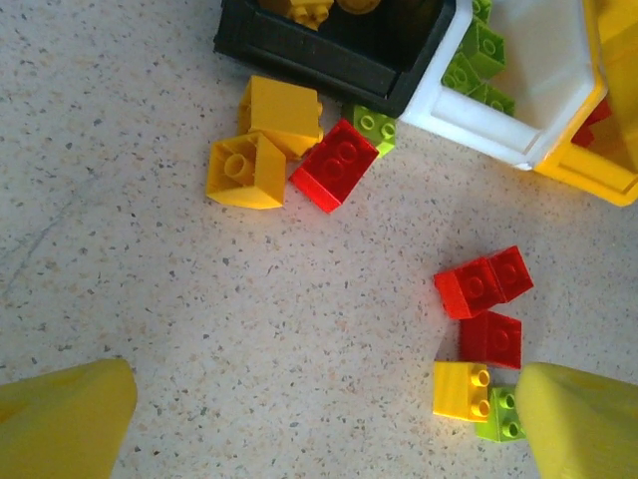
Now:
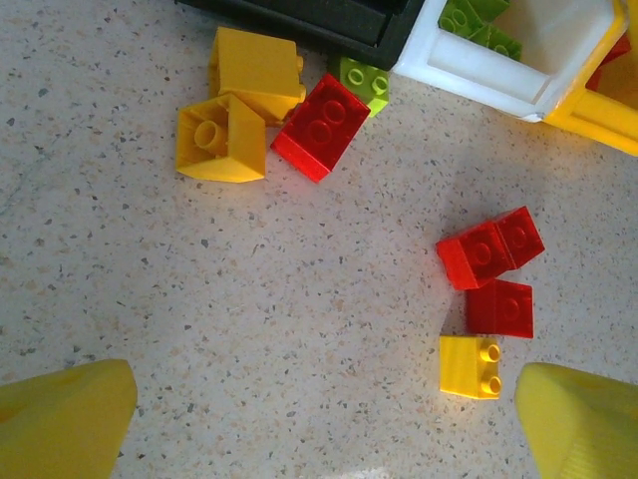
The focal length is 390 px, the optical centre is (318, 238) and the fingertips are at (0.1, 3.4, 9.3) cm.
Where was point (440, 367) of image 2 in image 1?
[434, 391]
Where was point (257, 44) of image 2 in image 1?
[285, 91]
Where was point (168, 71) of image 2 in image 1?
[204, 109]
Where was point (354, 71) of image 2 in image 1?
[366, 117]
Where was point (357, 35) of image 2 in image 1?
[370, 87]
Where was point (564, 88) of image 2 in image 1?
[552, 142]
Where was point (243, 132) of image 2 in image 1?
[267, 165]
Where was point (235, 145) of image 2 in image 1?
[260, 176]
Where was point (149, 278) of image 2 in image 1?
[174, 290]
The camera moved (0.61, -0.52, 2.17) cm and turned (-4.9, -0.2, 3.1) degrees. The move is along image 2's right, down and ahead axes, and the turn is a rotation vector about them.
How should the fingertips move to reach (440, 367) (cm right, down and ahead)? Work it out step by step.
In image 1: (434, 391)
Lens distortion: small
With the camera's turn undone = (434, 391) rotated by (4.9, 0.2, -3.1) degrees = (439, 348)
Shift in y = 348 − 367 = -19 px
Pixels from centre = 348 − 238 = 110 px
Depth = (focal length × move down − pixels from centre × move ahead) ÷ shift = (390 × (-0.52) − 110 × 2.17) ÷ (-19) = (-202.8 − 238.7) ÷ (-19) = -441.5 ÷ (-19) = 23.2 cm
Right of the camera = (x − centre x) × depth ÷ focal length = (440 − 318) × 23.2 ÷ 390 = 7.3 cm
Down from the camera = (y − centre y) × depth ÷ focal length = (367 − 238) × 23.2 ÷ 390 = 7.7 cm
Offset = (right, down, depth) − fingertips = (7.3, 7.7, 23.2) − (0.1, 3.4, 9.3) = (7.2, 4.3, 13.9) cm
Between the fingers? no
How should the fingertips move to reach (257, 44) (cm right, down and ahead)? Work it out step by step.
In image 1: (285, 91)
Lens distortion: small
With the camera's turn undone = (285, 91) rotated by (4.9, 0.2, -3.1) degrees = (276, 54)
Shift in x = 276 − 257 = 19 px
Pixels from centre = 276 − 318 = -42 px
Depth = (focal length × move right − pixels from centre × move ahead) ÷ shift = (390 × 0.61 − (-42) × 2.17) ÷ 19 = (237.9 − (-91.14)) ÷ 19 = 329.04 ÷ 19 = 17.3 cm
Right of the camera = (x − centre x) × depth ÷ focal length = (257 − 318) × 17.3 ÷ 390 = -2.7 cm
Down from the camera = (y − centre y) × depth ÷ focal length = (44 − 238) × 17.3 ÷ 390 = -8.6 cm
Offset = (right, down, depth) − fingertips = (-2.7, -8.6, 17.3) − (0.1, 3.4, 9.3) = (-2.8, -12.0, 8.0) cm
Between the fingers? no
